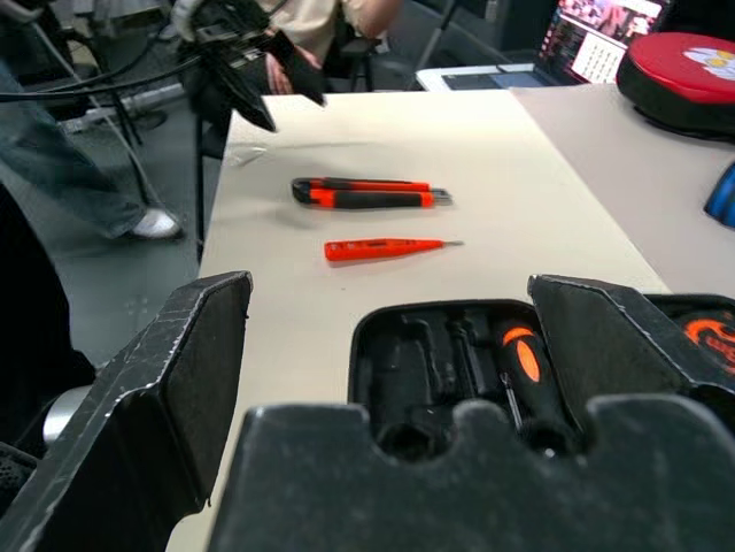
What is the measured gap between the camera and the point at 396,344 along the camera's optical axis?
0.31 meters

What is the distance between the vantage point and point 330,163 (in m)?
0.49

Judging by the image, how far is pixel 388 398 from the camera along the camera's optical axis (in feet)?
0.91

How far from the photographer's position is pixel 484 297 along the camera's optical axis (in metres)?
0.36

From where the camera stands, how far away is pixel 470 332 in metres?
0.30

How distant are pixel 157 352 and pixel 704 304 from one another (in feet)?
1.19

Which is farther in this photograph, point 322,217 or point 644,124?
point 644,124

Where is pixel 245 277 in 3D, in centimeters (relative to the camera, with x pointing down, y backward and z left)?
(0.0, -10.1, 2.7)

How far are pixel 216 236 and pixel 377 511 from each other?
0.40 metres

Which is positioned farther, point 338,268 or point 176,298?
point 338,268

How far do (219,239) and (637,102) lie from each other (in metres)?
0.53

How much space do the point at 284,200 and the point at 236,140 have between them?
13.7 centimetres

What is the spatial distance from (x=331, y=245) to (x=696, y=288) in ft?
0.97

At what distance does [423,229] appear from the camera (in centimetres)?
41.6

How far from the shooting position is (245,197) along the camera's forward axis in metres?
0.45

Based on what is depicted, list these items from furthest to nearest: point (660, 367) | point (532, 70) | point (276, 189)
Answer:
point (532, 70), point (276, 189), point (660, 367)

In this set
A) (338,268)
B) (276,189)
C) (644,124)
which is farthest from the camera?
(644,124)

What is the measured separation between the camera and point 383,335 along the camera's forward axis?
0.31 meters

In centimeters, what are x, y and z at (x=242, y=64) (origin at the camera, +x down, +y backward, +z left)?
(-18.4, -38.7, 10.5)

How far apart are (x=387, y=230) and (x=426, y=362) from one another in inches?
6.15

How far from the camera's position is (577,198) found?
0.45 meters

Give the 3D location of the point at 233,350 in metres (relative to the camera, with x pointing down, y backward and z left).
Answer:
(0.014, -0.088, 0.025)
